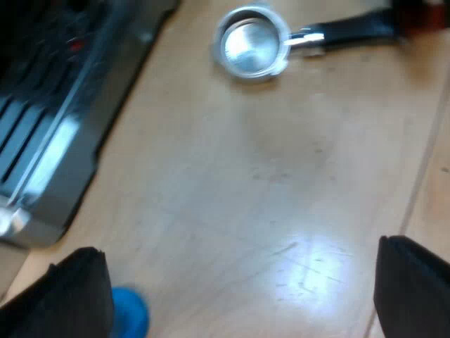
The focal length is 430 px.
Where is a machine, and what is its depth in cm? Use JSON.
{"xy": [42, 141], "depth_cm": 31.6}
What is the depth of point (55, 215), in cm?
32.5
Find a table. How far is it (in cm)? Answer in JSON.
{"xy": [281, 211], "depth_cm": 34.1}
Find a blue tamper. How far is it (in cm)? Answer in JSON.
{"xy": [130, 315], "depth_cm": 30.8}
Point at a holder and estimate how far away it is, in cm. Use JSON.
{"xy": [249, 48], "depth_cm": 38.8}
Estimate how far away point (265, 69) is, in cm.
38.1
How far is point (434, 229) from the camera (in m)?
0.33
